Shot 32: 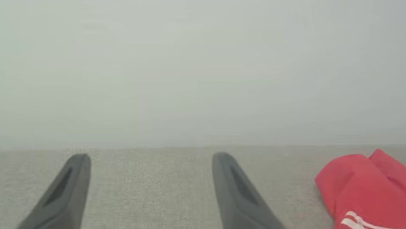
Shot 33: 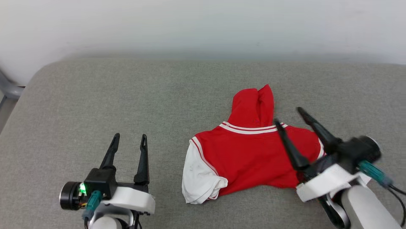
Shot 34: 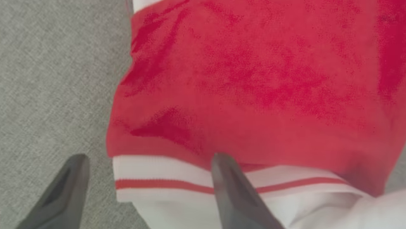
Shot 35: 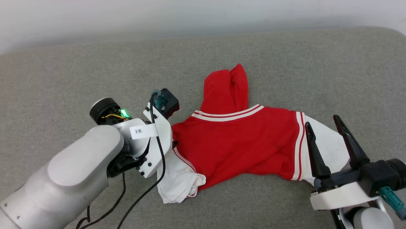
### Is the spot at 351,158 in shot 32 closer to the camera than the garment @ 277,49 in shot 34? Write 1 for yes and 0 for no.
0

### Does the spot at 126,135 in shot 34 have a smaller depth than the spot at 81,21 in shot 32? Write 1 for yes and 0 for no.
1

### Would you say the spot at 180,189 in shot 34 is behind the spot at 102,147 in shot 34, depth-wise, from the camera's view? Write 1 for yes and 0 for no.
0

